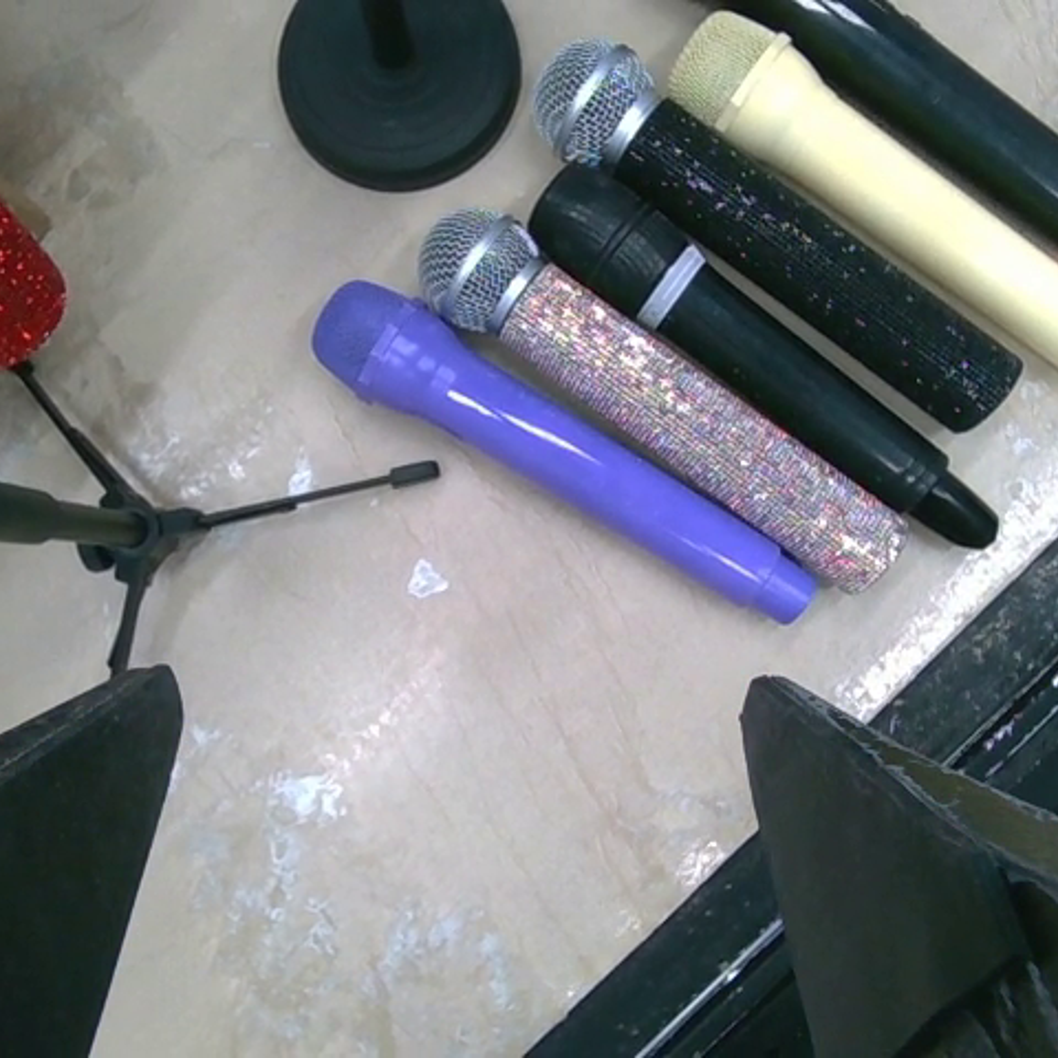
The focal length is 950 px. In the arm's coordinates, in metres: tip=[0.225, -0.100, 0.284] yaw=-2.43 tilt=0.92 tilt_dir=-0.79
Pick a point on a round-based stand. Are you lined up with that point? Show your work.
Round-based stand: at (400, 71)
Going straight down, the gripper lands at: (534, 640)
Gap right in the image ≈ -0.060 m
Gap up in the image ≈ 0.249 m
Image right, in the arm's axes = (cos(yaw), sin(yaw)) = (cos(-2.43), sin(-2.43)) = (-0.757, -0.653)
Image up, in the arm's axes = (-sin(yaw), cos(yaw)) = (0.653, -0.757)
Move = gap right · image right + gap up · image up = -0.060 · (-0.757, -0.653) + 0.249 · (0.653, -0.757) = (0.208, -0.149) m
Goal = tip + move = (0.225, -0.100) + (0.208, -0.149) = (0.433, -0.249) m
Length of the move = √(0.208² + (-0.149)²) = 0.256 m
Lined up (within 0.02 m)? 0.256 ≥ 0.02, so no
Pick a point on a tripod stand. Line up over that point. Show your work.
Tripod stand: at (126, 534)
Going straight down, the gripper lands at: (534, 640)
Gap right in the image ≈ -0.158 m
Gap up in the image ≈ 0.040 m
Image right, in the arm's axes = (cos(yaw), sin(yaw)) = (cos(-2.43), sin(-2.43)) = (-0.757, -0.653)
Image up, in the arm's axes = (-sin(yaw), cos(yaw)) = (0.653, -0.757)
Move = gap right · image right + gap up · image up = -0.158 · (-0.757, -0.653) + 0.040 · (0.653, -0.757) = (0.146, 0.073) m
Goal = tip + move = (0.225, -0.100) + (0.146, 0.073) = (0.371, -0.027) m
Length of the move = √(0.146² + 0.073²) = 0.163 m
Lined up to begin with (within 0.02 m)? 0.163 ≥ 0.02, so no
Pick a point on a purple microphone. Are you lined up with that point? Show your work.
Purple microphone: at (386, 347)
Going straight down, the gripper lands at: (534, 640)
Gap right in the image ≈ -0.058 m
Gap up in the image ≈ 0.118 m
Image right, in the arm's axes = (cos(yaw), sin(yaw)) = (cos(-2.43), sin(-2.43)) = (-0.757, -0.653)
Image up, in the arm's axes = (-sin(yaw), cos(yaw)) = (0.653, -0.757)
Move = gap right · image right + gap up · image up = -0.058 · (-0.757, -0.653) + 0.118 · (0.653, -0.757) = (0.121, -0.051) m
Goal = tip + move = (0.225, -0.100) + (0.121, -0.051) = (0.346, -0.151) m
Length of the move = √(0.121² + (-0.051)²) = 0.131 m
Lined up (within 0.02 m)? 0.131 ≥ 0.02, so no
